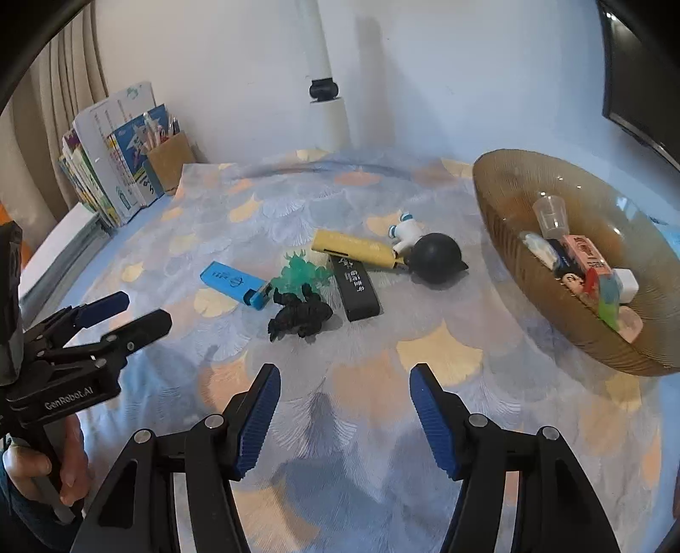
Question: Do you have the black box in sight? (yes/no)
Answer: yes

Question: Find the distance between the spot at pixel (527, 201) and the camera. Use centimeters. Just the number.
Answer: 21.3

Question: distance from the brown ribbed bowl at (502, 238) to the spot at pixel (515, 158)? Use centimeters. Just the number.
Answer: 15.5

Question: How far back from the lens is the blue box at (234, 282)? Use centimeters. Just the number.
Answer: 21.3

